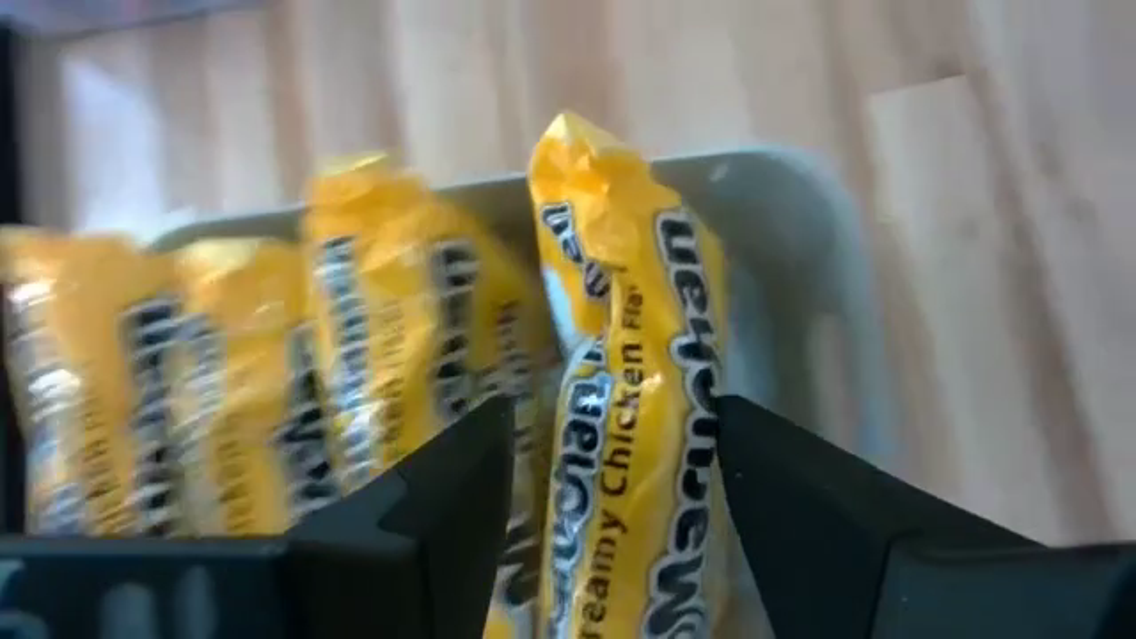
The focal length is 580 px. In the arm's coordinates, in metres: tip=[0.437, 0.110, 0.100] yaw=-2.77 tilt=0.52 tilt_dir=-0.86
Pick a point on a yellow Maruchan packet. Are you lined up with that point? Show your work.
Yellow Maruchan packet: pixel (625, 338)
Spot straight below the gripper: (625, 424)
Gap right in the image ~ 0.001 m
Gap up in the image ~ 0.016 m
Image right, in the arm's axes = (cos(yaw), sin(yaw)) = (cos(-2.77), sin(-2.77)) = (-0.932, -0.363)
Image up, in the arm's axes = (-sin(yaw), cos(yaw)) = (0.363, -0.932)
Move = gap right * image right + gap up * image up = 0.001 * (-0.932, -0.363) + 0.016 * (0.363, -0.932) = (0.005, -0.015) m
Goal = tip + move = (0.437, 0.110) + (0.005, -0.015) = (0.442, 0.095) m
Distance to move = sqrt(0.005**2 + (-0.015)**2) = 0.016 m
Lined up (within 0.02 m)? 0.016 < 0.02, so yes
